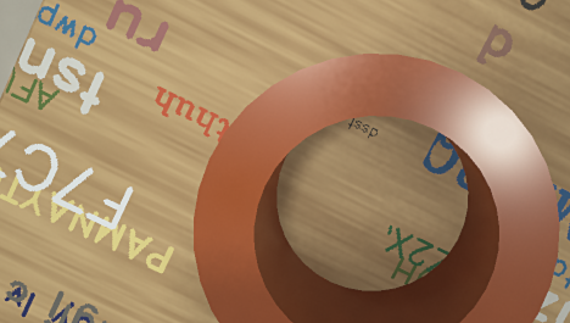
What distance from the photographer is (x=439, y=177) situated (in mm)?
210

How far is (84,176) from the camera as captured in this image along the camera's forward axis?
0.749 feet

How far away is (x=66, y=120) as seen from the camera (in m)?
0.225

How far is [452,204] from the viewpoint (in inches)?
8.31

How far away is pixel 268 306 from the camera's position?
177mm

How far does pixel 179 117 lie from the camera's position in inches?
8.62

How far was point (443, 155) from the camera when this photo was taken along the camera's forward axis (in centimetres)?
20.8

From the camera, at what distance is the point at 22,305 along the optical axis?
241 millimetres

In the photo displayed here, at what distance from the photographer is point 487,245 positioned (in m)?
0.176

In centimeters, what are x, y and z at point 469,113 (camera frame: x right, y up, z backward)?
(5.6, 1.4, -15.7)

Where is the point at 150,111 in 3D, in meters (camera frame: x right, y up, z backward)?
(-0.051, 0.020, -0.220)
